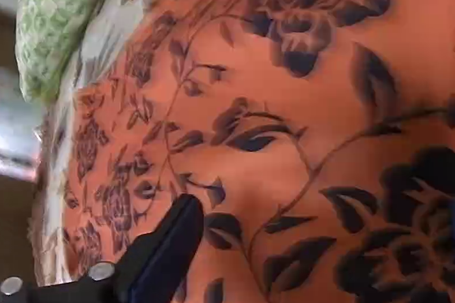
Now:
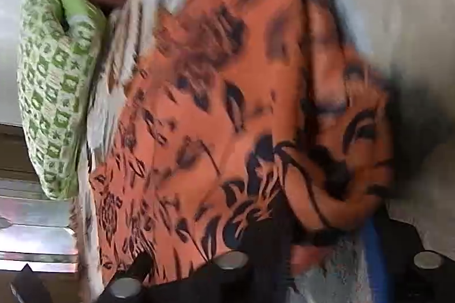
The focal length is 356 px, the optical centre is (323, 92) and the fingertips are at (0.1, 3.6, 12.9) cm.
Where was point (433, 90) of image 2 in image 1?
out of view
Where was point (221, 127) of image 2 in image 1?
[334, 110]
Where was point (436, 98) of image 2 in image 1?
out of view
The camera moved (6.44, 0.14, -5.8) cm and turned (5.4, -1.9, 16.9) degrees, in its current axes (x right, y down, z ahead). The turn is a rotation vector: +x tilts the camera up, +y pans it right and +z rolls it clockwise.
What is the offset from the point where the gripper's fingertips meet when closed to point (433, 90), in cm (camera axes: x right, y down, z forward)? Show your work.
In image 1: out of view, so can't triangulate
Depth ≈ 12.6 cm
Right of the camera = (x - centre x) · depth / focal length = (433 - 323) · 12.6 / 356 = 3.9 cm
Down from the camera = (y - centre y) · depth / focal length = (90 - 92) · 12.6 / 356 = -0.1 cm
Offset = (right, down, depth) - fingertips = (3.9, -0.1, 12.6) - (0.1, 3.6, 12.9) = (3.8, -3.7, -0.3) cm
Would closing now pinch that exact spot? no
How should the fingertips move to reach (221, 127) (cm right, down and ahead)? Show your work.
In image 1: (334, 110)
Lens distortion: small
With the camera's turn undone = (334, 110) rotated by (-5.4, 1.9, -16.9) degrees = (356, 138)
Shift in x = 356 - 221 = 135 px
Pixels from centre = 356 - 323 = 33 px
Depth = (focal length · move right - pixels from centre · move ahead) / shift = (356 · 6.44 - 33 · (-5.8)) / 135 = (2292.64 - (-191.4)) / 135 = 2484.04 / 135 = 18.4 cm
Right of the camera ≈ -5.5 cm
Down from the camera ≈ 1.8 cm
Offset = (right, down, depth) - fingertips = (-5.5, 1.8, 18.4) - (0.1, 3.6, 12.9) = (-5.6, -1.8, 5.5) cm
Would closing now pinch that exact spot? no
